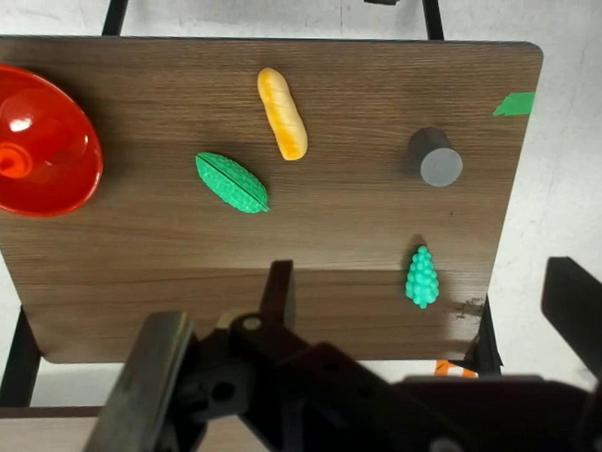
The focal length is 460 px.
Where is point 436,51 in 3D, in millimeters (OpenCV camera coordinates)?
(140, -181, 466)

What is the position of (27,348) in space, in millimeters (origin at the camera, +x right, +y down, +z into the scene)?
(-382, 172, 682)

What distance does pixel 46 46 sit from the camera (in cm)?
48.2

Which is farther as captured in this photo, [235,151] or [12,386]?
[12,386]

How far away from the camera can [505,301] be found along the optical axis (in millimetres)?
1449

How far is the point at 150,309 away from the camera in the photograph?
64.4 centimetres

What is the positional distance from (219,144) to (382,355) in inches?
15.31

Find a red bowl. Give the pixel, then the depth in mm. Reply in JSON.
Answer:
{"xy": [56, 181], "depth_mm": 528}

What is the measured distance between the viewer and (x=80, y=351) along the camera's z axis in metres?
0.69

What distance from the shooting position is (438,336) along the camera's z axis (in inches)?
25.99

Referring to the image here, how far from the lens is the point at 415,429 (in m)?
0.07

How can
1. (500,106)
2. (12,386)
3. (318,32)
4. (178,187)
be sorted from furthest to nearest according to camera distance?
(318,32) > (12,386) > (178,187) > (500,106)

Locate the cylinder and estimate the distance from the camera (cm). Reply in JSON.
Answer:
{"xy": [441, 166], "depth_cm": 46.8}

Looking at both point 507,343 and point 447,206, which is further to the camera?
point 507,343

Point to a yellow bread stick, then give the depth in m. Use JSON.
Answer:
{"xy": [283, 114], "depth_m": 0.483}

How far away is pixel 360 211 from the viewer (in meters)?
0.56

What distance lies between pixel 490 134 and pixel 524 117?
0.04 metres

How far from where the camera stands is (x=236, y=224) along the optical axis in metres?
0.57

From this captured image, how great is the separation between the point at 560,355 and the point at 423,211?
135.5cm

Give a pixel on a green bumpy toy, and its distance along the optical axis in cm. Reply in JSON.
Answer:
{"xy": [232, 181], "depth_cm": 50.2}

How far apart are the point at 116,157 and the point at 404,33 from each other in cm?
77.9

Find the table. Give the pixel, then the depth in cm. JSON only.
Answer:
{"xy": [344, 232], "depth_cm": 57.6}
